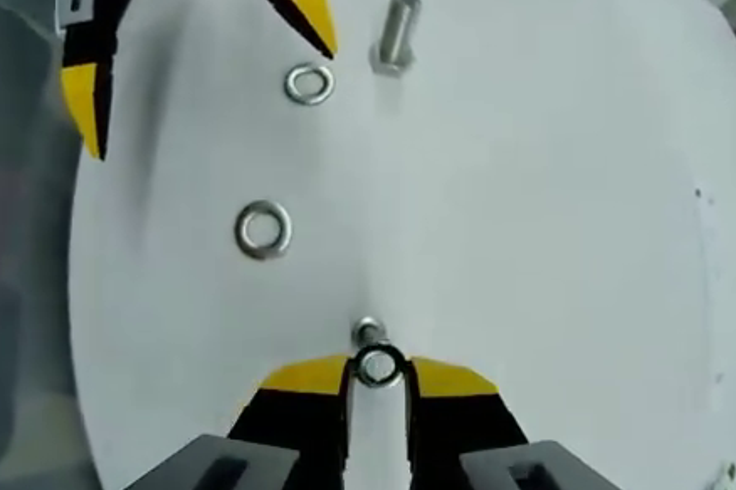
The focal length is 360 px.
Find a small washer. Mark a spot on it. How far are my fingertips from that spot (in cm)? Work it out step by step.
Where the fingertips would meet: at (374, 368), depth: about 12.5 cm
Small washer: at (259, 207), depth: about 21.4 cm
Ahead = object depth - fingertip depth = 21.4 - 12.5 = 8.9 cm
Right of the fingertips: about -6.8 cm
Down from the fingertips: about -6.1 cm
Straight-line distance = sqrt(ahead^2 + right^2 + down^2) = sqrt(8.9^2 + (-6.8)^2 + (-6.1)^2) = 12.8 cm
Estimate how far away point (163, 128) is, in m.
0.22
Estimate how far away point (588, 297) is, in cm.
22.1
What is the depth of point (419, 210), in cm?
22.5
